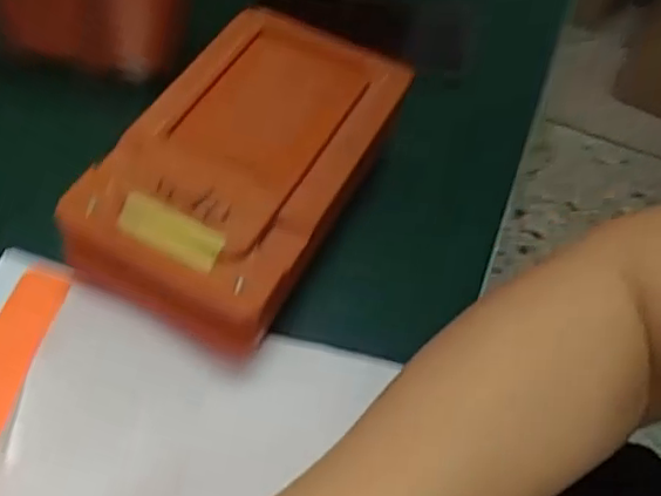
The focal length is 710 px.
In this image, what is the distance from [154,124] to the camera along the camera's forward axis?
37.6 centimetres

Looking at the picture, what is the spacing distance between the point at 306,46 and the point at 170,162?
0.394 ft

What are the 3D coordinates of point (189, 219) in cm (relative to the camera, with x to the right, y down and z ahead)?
(-6.7, -1.4, 33.5)

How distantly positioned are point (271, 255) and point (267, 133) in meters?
0.07

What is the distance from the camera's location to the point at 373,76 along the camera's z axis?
421 millimetres

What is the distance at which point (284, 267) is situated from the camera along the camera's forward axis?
0.35 meters

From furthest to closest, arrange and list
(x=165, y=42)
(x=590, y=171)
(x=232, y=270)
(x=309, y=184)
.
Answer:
(x=590, y=171)
(x=165, y=42)
(x=309, y=184)
(x=232, y=270)

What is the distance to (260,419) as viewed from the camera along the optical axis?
1.156ft

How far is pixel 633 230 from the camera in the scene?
0.30 meters

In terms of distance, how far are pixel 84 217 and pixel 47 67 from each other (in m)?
0.18

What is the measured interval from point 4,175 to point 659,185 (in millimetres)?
1468

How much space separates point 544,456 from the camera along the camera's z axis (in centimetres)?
27.4

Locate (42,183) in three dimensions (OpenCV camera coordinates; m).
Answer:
(-0.218, -0.050, 0.517)

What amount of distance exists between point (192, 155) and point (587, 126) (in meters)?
1.44

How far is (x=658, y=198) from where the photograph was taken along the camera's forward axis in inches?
65.76

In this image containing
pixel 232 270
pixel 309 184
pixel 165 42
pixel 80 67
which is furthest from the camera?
pixel 165 42

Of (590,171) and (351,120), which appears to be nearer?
(351,120)

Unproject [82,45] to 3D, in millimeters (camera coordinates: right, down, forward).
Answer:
(-196, -161, 548)

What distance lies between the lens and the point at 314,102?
1.290 feet

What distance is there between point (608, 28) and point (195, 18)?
1.73 metres

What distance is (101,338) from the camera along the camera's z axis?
33.2 cm

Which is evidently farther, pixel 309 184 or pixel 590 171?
pixel 590 171

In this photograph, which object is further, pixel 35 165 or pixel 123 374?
pixel 35 165
